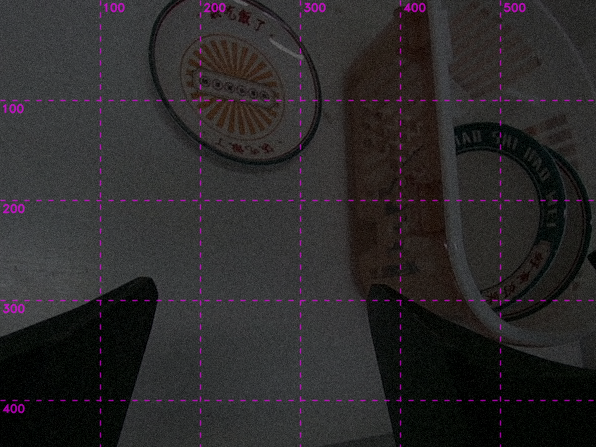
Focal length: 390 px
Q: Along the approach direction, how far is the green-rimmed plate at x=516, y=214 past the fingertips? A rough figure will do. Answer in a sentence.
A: Projected onto the approach axis, the distance from the fingertips to the green-rimmed plate at x=516, y=214 comes to 7 inches.
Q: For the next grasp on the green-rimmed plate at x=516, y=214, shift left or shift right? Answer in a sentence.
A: In this image, the green-rimmed plate at x=516, y=214 sits on the gripper's right.
